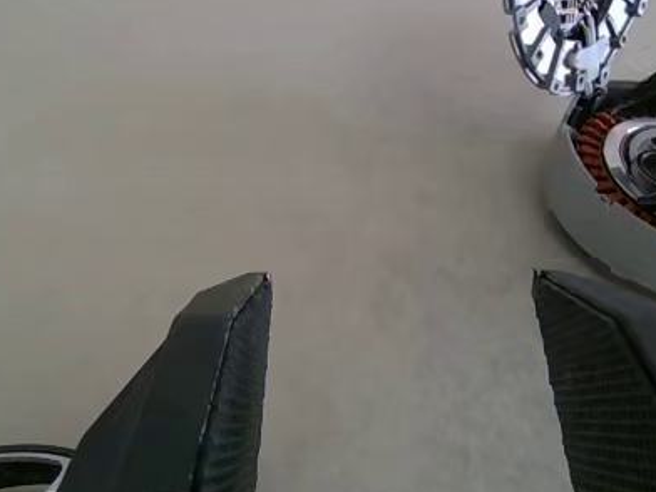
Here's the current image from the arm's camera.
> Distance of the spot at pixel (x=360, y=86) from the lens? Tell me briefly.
The spot at pixel (x=360, y=86) has a depth from the camera of 274 millimeters.
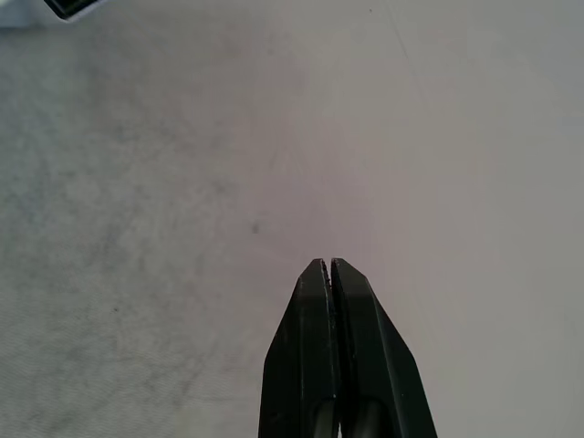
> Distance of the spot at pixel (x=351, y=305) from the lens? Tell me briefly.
The spot at pixel (x=351, y=305) has a depth from the camera of 77 millimeters.
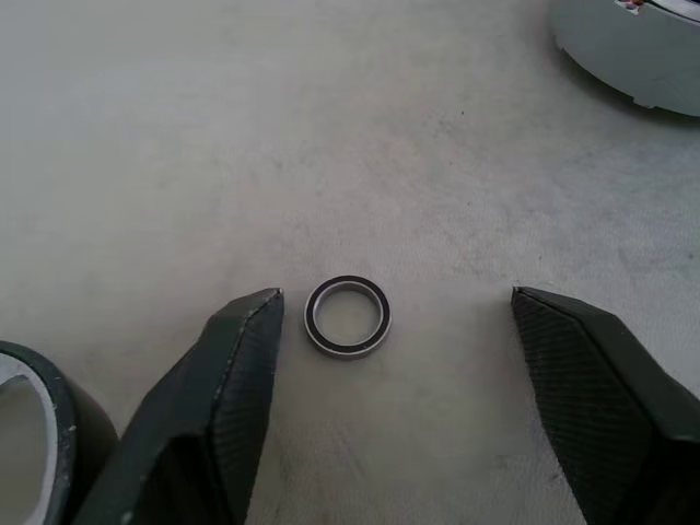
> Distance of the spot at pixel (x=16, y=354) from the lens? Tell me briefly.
The spot at pixel (x=16, y=354) has a depth from the camera of 72 millimeters.
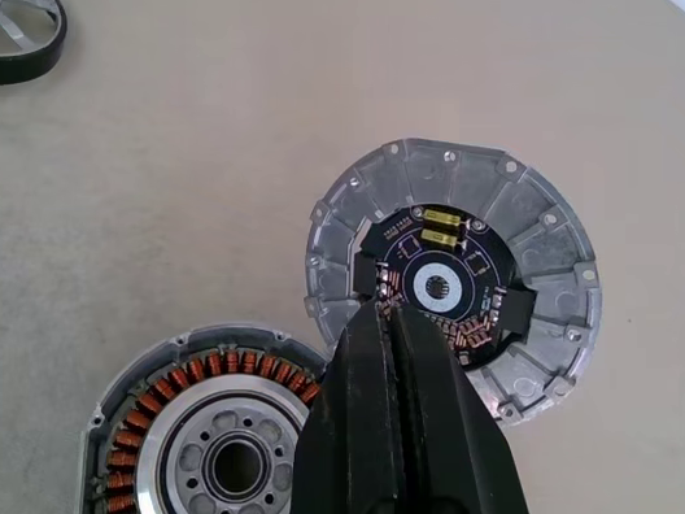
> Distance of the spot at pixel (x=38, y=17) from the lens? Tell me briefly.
The spot at pixel (x=38, y=17) has a depth from the camera of 241 millimeters.
